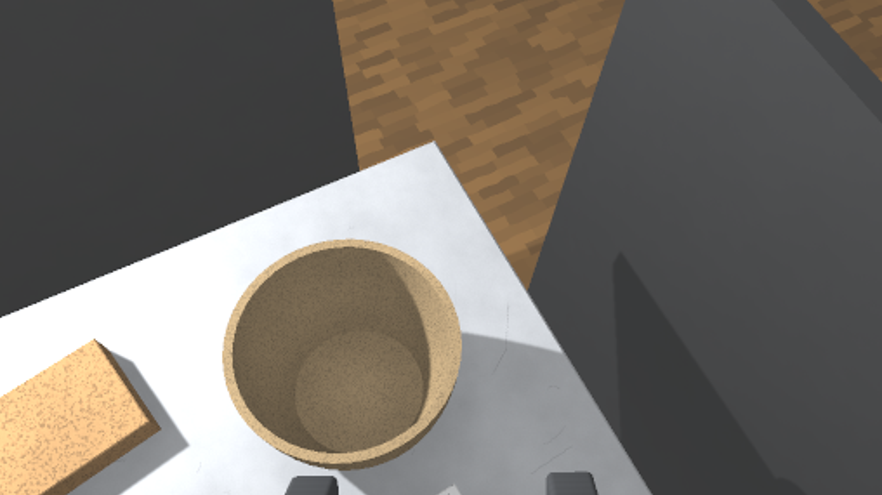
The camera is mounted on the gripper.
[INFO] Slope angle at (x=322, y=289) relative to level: 81°
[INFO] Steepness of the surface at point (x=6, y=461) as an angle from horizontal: 0°
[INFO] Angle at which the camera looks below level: 63°
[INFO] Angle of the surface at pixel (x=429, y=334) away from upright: 11°
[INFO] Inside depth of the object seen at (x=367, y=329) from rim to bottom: 9.4 cm
